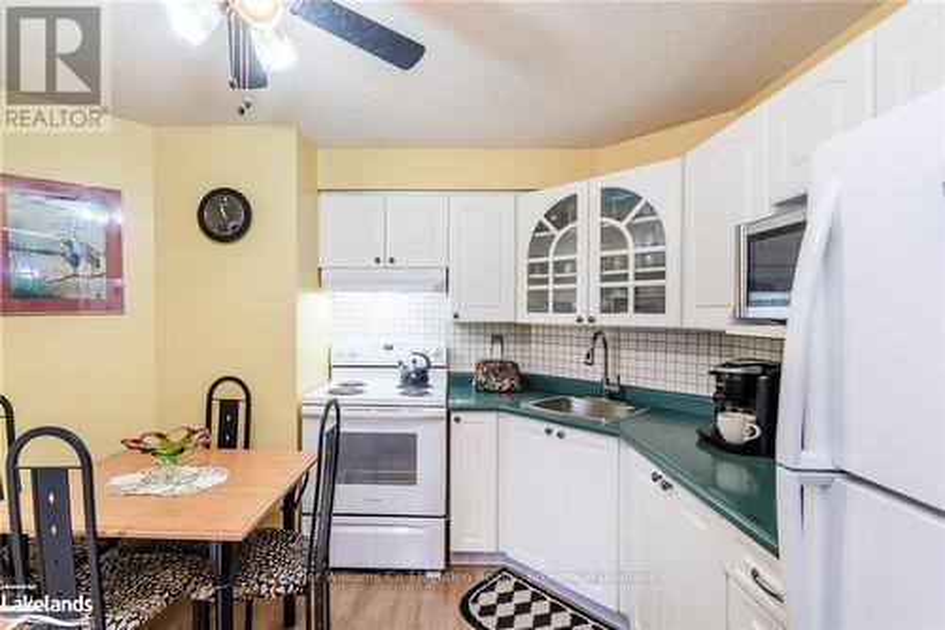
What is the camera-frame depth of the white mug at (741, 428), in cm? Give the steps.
Edges: (716, 428), (761, 428)
Real size parallel to the image plane ~ 15.9 cm
Size in the image = 761 - 716 = 45 px
Focal length ~ 440 px
Depth = focal length * real size / size in the image = 440 * 15.9 / 45 = 155.5 cm
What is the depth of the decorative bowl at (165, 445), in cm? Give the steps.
Edges: (123, 445), (210, 434)
Real size parallel to the image plane ~ 33.3 cm
Size in the image = sqrt((210 - 123)**2 + (445 - 434)**2) = 88 px
Depth = focal length * real size / size in the image = 440 * 33.3 / 88 = 166.5 cm
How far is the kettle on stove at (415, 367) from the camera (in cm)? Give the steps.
Edges: (415, 351), (415, 387)
Real size parallel to the image plane ~ 23.2 cm
Size in the image = 387 - 351 = 36 px
Depth = focal length * real size / size in the image = 440 * 23.2 / 36 = 283.6 cm
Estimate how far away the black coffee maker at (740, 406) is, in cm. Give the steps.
Edges: (745, 357), (745, 454)
Real size parallel to the image plane ~ 34.1 cm
Size in the image = 454 - 357 = 97 px
Depth = focal length * real size / size in the image = 440 * 34.1 / 97 = 154.7 cm
